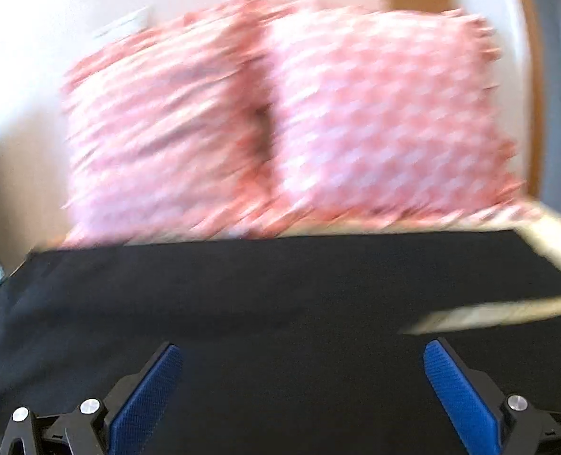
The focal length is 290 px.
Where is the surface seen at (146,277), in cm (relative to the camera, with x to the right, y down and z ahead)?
(-16.7, 5.8, 33.3)

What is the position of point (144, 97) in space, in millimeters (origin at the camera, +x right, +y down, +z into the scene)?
(-256, -250, 472)

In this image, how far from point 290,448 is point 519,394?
0.168 metres

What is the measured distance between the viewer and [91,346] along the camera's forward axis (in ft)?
0.790

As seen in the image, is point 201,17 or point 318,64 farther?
point 201,17

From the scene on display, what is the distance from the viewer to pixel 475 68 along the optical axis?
1.211ft

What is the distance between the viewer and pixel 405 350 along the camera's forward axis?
200mm

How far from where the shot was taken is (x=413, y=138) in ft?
1.300

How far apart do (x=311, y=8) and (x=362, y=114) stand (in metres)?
0.253

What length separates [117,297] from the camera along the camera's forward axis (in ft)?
1.007

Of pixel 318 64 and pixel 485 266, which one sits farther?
pixel 318 64

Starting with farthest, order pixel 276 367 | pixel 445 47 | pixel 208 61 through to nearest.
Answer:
1. pixel 208 61
2. pixel 445 47
3. pixel 276 367

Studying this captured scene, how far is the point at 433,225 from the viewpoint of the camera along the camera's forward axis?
1.289ft

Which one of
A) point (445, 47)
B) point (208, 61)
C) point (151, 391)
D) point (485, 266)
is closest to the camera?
point (151, 391)

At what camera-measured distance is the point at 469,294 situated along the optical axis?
240mm

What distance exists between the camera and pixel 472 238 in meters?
0.335

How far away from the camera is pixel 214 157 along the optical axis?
47.9 cm

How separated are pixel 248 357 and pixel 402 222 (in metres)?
0.311

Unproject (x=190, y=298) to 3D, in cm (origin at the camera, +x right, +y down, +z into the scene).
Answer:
(-9.4, 7.1, 28.7)

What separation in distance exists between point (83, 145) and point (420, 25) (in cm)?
69.4

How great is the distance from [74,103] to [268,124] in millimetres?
488

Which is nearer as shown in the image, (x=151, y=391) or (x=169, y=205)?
(x=151, y=391)

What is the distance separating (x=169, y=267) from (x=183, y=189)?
0.593 ft
